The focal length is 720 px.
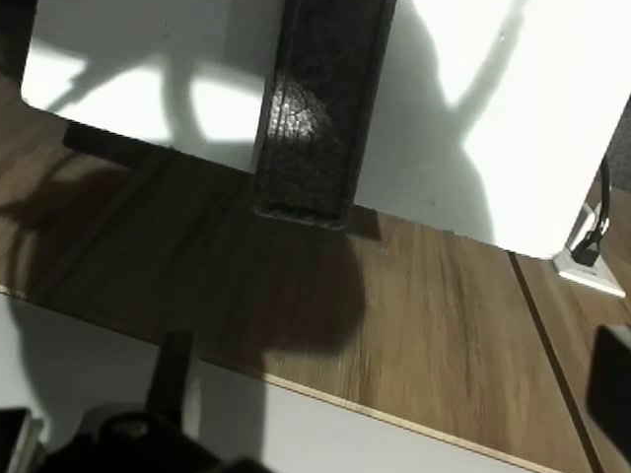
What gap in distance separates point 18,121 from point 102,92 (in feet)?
1.465

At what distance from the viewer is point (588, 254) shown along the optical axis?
3.037 ft

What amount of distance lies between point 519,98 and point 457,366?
1.010 ft

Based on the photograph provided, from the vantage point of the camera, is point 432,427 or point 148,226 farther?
point 148,226

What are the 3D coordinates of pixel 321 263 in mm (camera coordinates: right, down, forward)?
(6, 27, 711)

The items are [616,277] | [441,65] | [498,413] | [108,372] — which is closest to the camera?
[441,65]

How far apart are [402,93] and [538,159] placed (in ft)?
0.254

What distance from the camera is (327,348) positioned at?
0.583 m

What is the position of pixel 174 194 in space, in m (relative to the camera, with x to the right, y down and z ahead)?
(-0.147, -0.043, 0.744)

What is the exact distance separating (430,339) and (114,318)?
282mm

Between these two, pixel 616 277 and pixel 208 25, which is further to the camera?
pixel 616 277

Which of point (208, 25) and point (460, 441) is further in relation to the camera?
point (460, 441)

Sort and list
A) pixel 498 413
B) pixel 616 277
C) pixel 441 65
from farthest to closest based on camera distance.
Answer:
pixel 616 277 → pixel 498 413 → pixel 441 65

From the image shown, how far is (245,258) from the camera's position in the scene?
670 millimetres

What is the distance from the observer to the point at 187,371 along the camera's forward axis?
0.432 feet

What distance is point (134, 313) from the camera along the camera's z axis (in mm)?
537

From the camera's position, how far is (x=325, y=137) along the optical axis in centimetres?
36.7

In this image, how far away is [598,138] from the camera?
1.235ft

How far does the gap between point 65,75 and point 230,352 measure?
0.239 meters

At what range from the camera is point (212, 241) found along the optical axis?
26.75 inches

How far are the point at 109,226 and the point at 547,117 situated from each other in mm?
404

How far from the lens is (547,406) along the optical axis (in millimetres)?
612

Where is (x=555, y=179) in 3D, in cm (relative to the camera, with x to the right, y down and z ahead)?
(12.2, -2.9, 38.2)
